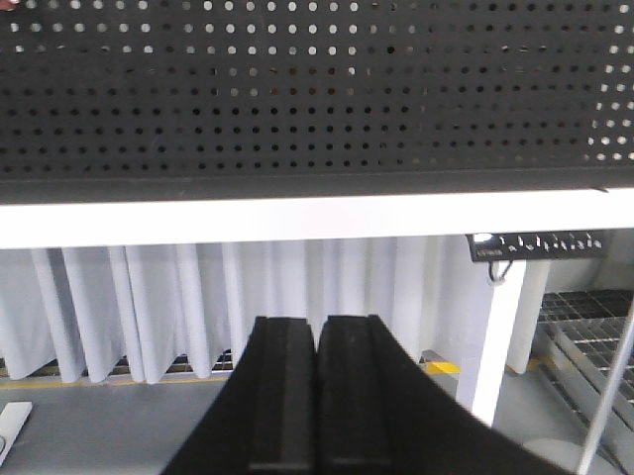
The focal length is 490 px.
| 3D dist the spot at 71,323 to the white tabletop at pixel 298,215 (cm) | 110.3 |
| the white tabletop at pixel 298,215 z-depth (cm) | 44.9 |
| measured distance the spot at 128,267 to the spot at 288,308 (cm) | 42.8 |
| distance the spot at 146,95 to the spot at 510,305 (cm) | 66.6 |
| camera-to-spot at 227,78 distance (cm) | 40.6 |
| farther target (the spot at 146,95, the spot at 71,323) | spot at 71,323 |
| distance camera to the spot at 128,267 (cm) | 123.3 |
